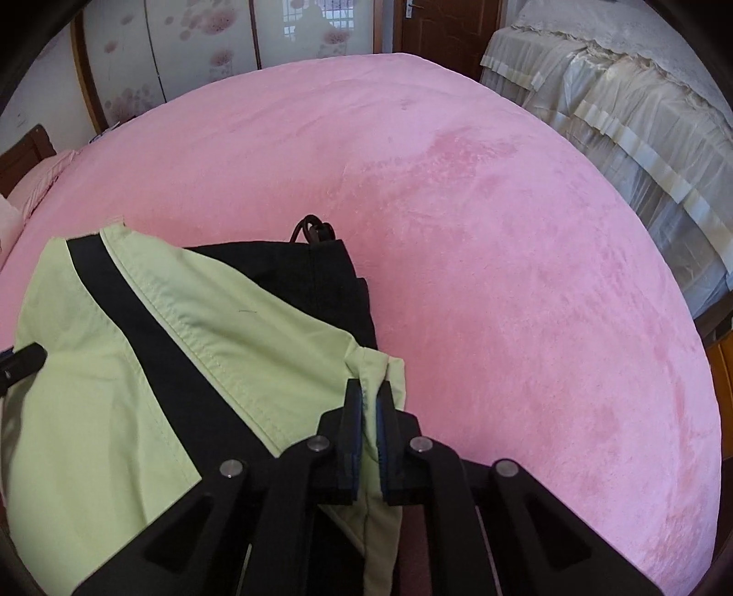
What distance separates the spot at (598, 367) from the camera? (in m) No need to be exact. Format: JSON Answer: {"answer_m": 0.11}
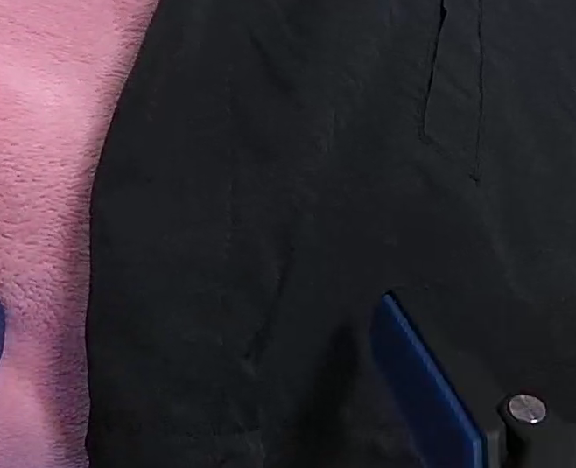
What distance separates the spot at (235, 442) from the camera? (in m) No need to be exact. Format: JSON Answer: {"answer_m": 0.10}
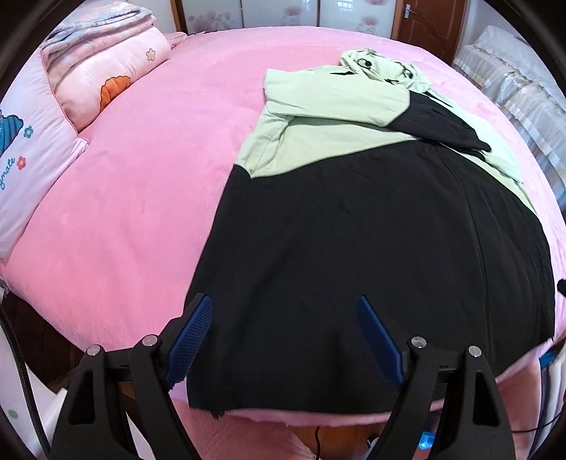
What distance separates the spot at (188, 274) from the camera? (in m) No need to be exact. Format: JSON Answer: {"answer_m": 0.17}
